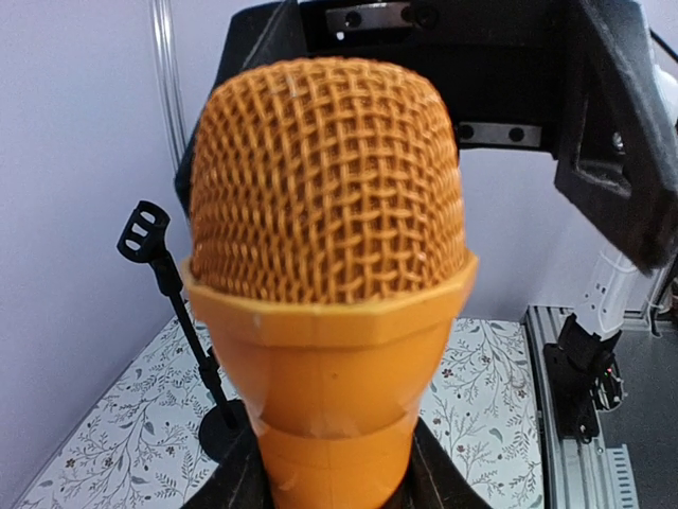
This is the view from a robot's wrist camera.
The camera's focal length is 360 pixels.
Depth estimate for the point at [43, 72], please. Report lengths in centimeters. 37.6 cm
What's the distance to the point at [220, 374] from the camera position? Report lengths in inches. 22.3 in
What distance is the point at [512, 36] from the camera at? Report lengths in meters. 0.087 m
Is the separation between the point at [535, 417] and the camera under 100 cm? yes
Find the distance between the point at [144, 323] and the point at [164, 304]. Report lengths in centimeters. 6.9 cm
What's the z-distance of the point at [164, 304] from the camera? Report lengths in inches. 27.9 in
